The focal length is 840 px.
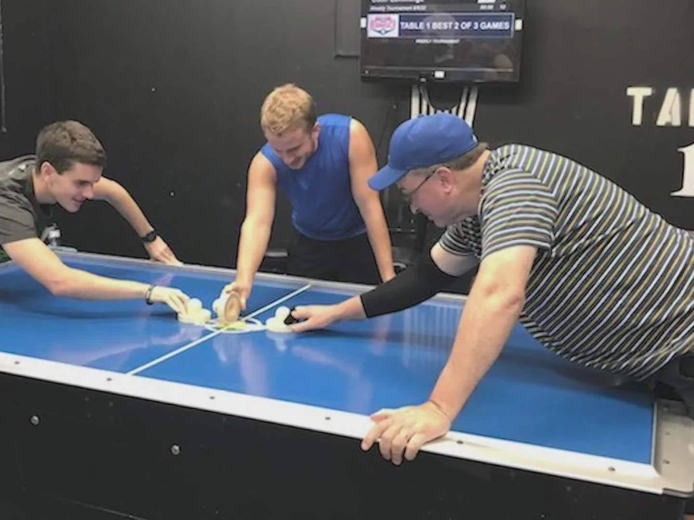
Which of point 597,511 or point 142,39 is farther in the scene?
point 142,39

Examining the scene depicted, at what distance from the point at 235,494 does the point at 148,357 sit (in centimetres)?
48

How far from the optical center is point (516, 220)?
1.64 metres

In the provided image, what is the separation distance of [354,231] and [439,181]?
1.45 meters

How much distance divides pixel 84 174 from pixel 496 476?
1.66 meters

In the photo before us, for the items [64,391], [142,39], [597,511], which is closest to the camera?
[597,511]

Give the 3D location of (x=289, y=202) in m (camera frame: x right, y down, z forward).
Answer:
(-0.29, -0.29, 4.32)

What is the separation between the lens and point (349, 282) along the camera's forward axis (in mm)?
3301

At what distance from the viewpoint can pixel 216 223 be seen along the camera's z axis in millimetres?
4573

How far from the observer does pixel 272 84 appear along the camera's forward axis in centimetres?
433

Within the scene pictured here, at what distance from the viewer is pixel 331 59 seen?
13.7 feet

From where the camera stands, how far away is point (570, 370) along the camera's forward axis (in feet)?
6.69

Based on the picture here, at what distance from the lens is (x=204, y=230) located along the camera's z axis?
4.61 m

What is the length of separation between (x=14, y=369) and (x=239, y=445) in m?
0.63

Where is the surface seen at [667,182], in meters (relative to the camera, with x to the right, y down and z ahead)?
(1.43, -0.35, 3.80)

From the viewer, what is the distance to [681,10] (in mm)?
3644

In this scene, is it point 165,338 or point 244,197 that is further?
point 244,197

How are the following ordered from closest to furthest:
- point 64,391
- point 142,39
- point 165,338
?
point 64,391, point 165,338, point 142,39

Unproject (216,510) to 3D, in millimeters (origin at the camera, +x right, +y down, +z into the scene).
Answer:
(-279, 536, 1793)

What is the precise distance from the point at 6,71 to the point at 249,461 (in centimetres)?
330

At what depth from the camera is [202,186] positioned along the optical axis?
4.57 m

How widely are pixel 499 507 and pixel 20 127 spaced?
3698 millimetres

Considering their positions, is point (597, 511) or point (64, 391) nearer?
point (597, 511)
